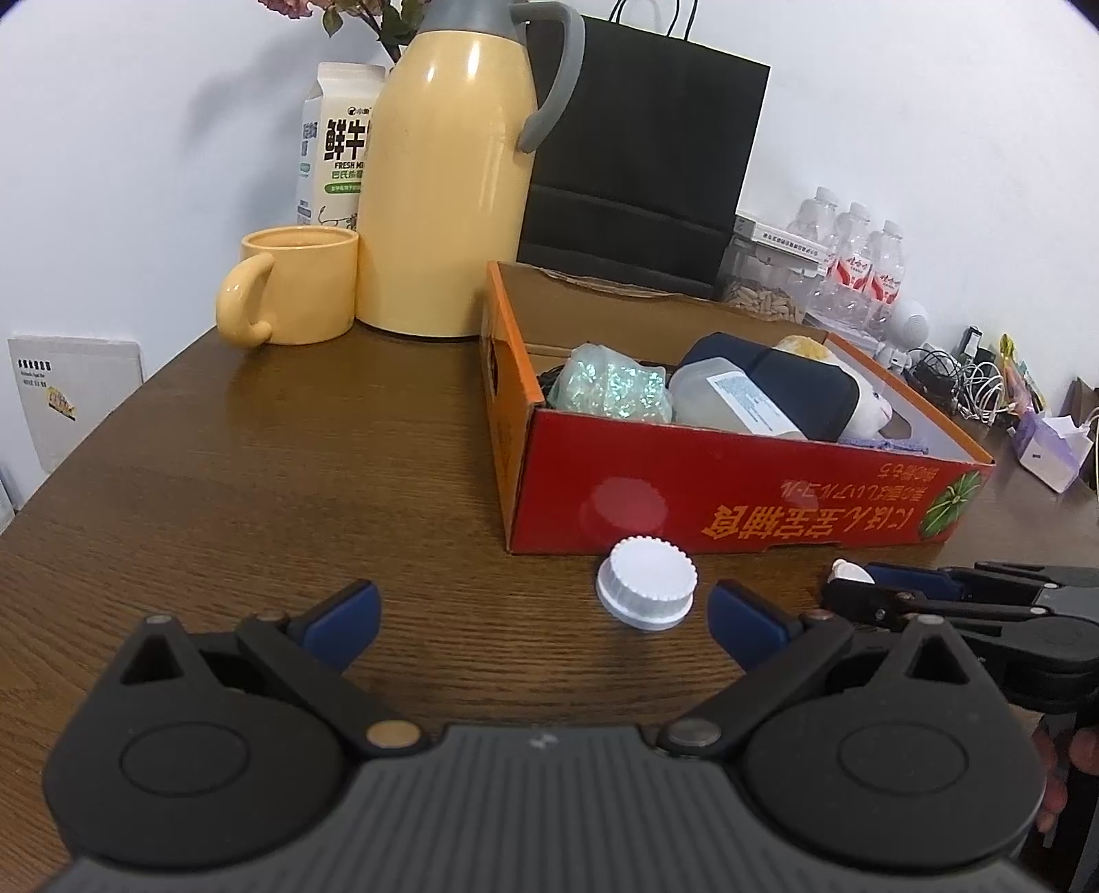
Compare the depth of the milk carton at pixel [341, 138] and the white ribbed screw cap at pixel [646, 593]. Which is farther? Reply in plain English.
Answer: Of the pair the milk carton at pixel [341, 138] and the white ribbed screw cap at pixel [646, 593], the one farther out is the milk carton.
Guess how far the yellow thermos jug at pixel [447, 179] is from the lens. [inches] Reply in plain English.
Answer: The camera is separated from the yellow thermos jug at pixel [447, 179] by 13.0 in.
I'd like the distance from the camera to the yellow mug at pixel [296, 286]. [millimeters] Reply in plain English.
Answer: In this image, the depth of the yellow mug at pixel [296, 286] is roughly 325 mm.
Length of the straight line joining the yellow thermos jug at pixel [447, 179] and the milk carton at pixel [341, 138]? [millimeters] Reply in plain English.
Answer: As the crow flies, the yellow thermos jug at pixel [447, 179] to the milk carton at pixel [341, 138] is 149 mm.
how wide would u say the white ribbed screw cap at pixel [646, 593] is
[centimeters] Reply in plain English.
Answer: From the image, the width of the white ribbed screw cap at pixel [646, 593] is estimated at 4.0 cm.
